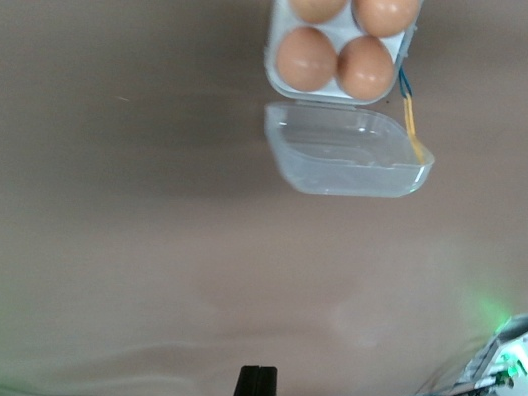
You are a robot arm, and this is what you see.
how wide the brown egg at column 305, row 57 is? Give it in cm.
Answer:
4.1 centimetres.
